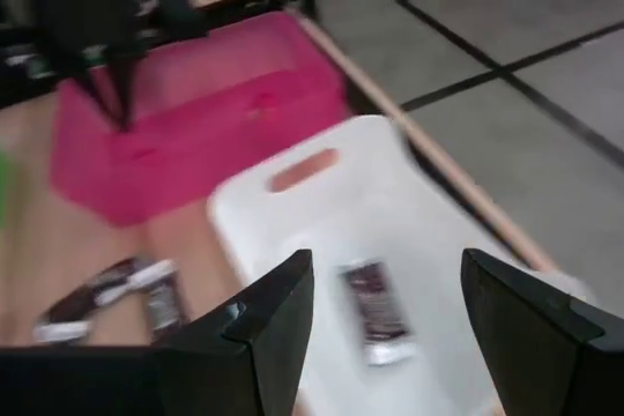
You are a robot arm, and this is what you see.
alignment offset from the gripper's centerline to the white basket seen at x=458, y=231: right: 0.053 m, then down: 0.048 m
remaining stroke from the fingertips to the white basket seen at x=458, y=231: 0.131 m
